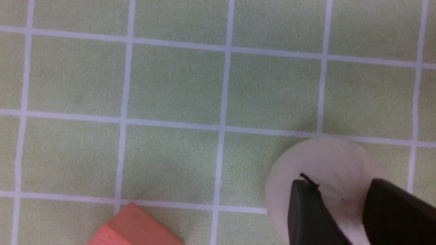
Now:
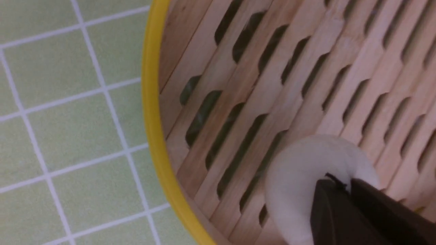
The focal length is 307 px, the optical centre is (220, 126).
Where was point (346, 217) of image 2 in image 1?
on the gripper
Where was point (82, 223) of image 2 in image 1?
out of view
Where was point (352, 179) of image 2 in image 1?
on the gripper
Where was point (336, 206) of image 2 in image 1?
on the gripper
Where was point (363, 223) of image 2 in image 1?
on the gripper
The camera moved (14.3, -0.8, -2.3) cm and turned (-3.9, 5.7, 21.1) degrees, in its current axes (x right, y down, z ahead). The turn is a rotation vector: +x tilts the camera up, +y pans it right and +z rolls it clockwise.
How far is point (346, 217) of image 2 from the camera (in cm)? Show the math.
Same point in image 1: it moves with the camera, so can't triangulate
Estimated depth ≈ 9.0 cm
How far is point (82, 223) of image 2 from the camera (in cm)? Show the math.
Same point in image 1: out of view, so can't triangulate
Estimated depth ≈ 18.7 cm
